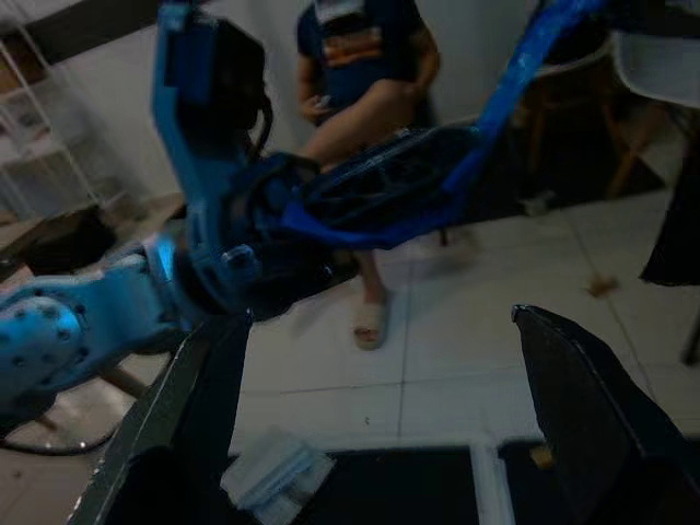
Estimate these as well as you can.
### From this vantage point, how far off is point [293, 211]?
a) 8cm b) 17cm
b

### Could you tell me how far apart point [648, 432] and point [371, 328] really are?
a) 118cm b) 84cm c) 167cm
a

### Depth difference? point [371, 328] vs. point [648, 432].
a) 117cm b) 72cm
a

### What's the range from the camera to point [602, 350]?
a) 8cm b) 11cm
a

### Point [468, 429] is how far from point [602, 350]?
a) 60cm b) 38cm c) 95cm
c

### Which has the larger distance to the camera, point [251, 321] or point [576, 442]?
a) point [251, 321] b) point [576, 442]
a

### Point [468, 429]: more than 200cm from the lens or not?
a) No b) Yes
a

